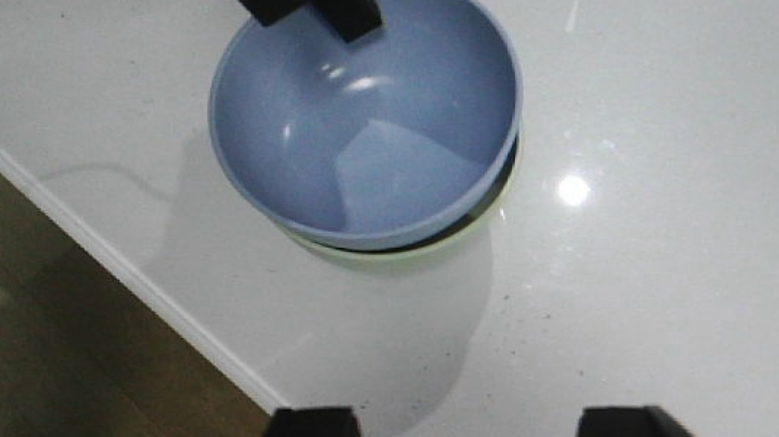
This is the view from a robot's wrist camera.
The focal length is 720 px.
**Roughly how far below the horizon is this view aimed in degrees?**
60

